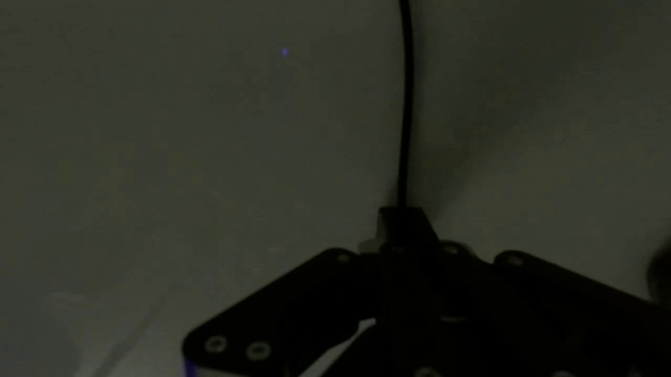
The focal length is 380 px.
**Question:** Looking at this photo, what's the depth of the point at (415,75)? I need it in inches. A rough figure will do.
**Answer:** ~6in

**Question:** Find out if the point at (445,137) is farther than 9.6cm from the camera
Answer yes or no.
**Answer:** yes

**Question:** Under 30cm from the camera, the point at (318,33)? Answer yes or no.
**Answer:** yes

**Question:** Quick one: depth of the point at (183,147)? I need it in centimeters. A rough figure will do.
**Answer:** ~17cm

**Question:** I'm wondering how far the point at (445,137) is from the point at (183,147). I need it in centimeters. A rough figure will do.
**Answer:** ~11cm

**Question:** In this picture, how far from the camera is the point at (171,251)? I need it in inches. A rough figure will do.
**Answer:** ~7in

